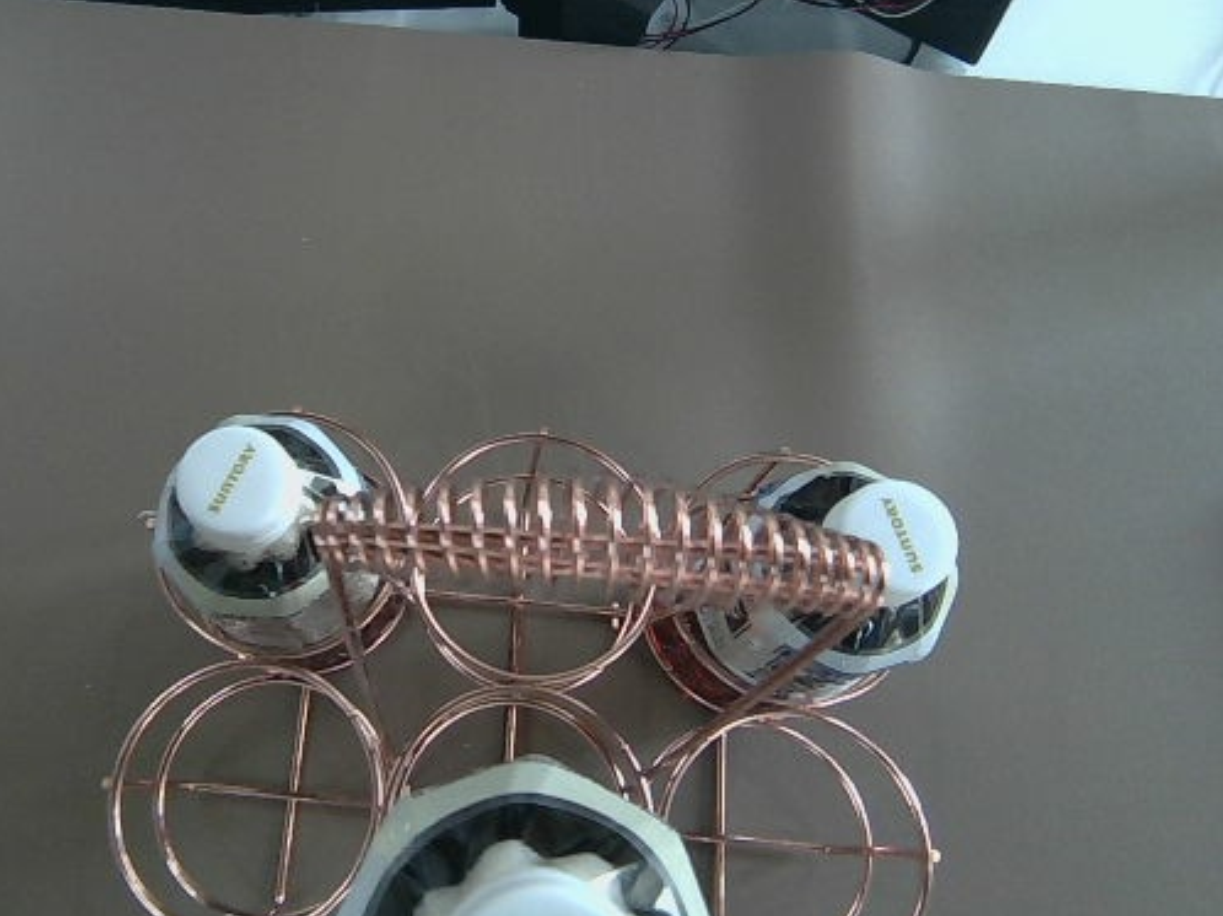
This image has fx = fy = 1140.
(1) Would you mind estimating how wide the cap @ <239, 477> is? Roughly is fine.
Solution: Around 33 mm across.
